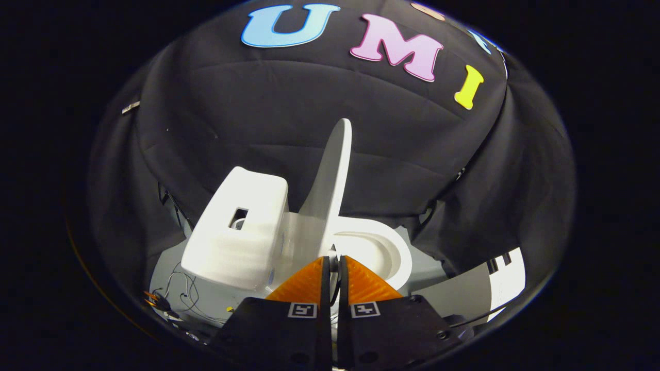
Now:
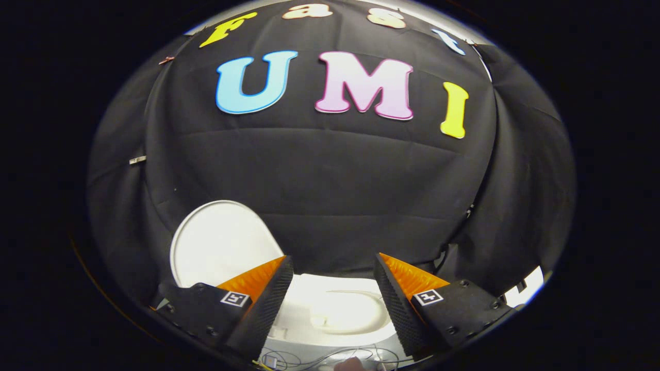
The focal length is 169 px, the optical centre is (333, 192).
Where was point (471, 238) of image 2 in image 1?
[458, 199]
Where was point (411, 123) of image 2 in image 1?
[431, 85]
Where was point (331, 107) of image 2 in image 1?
[365, 55]
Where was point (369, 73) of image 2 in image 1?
[405, 39]
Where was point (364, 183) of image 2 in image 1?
[380, 126]
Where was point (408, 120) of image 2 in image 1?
[430, 82]
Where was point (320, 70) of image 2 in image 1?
[360, 25]
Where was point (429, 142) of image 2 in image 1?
[442, 104]
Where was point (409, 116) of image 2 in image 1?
[431, 79]
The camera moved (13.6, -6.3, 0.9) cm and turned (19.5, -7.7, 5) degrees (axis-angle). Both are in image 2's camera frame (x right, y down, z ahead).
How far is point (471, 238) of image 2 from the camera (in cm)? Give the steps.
Same point in image 1: (458, 199)
Lens distortion: too large to triangulate
Depth by eye: about 73.9 cm
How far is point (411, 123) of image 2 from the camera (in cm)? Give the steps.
Same point in image 1: (431, 85)
Lens distortion: too large to triangulate
Depth by eye: about 54.7 cm
